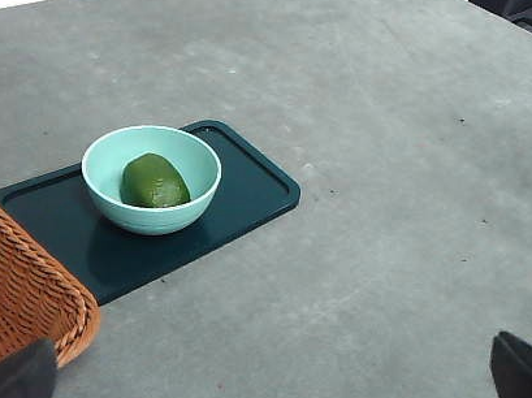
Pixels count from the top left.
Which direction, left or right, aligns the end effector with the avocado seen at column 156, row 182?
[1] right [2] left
[2] left

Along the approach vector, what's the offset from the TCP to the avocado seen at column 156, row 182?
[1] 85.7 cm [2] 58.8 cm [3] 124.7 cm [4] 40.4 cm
[4] 40.4 cm

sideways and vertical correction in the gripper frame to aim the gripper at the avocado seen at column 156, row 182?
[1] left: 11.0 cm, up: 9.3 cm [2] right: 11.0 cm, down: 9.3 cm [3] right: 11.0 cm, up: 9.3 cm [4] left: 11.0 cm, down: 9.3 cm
[4] left: 11.0 cm, down: 9.3 cm

